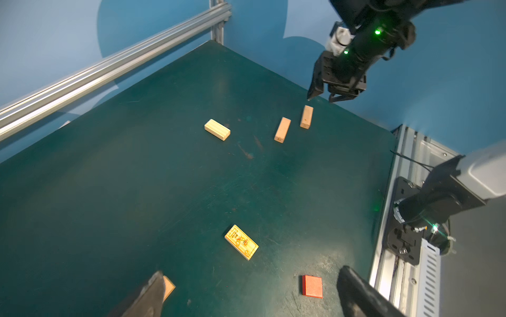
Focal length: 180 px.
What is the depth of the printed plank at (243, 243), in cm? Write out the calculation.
True size ≈ 6.0 cm
Edge pixels: (229, 230), (254, 253)
Apparent size = sqrt((254 - 229)^2 + (253 - 230)^2) = 34 px
Distance from the camera = focal length * true size / apparent size = 180 * 6.0 / 34 = 31.8 cm
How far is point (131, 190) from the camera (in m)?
0.359
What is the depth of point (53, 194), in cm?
33.6
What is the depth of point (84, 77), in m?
0.380
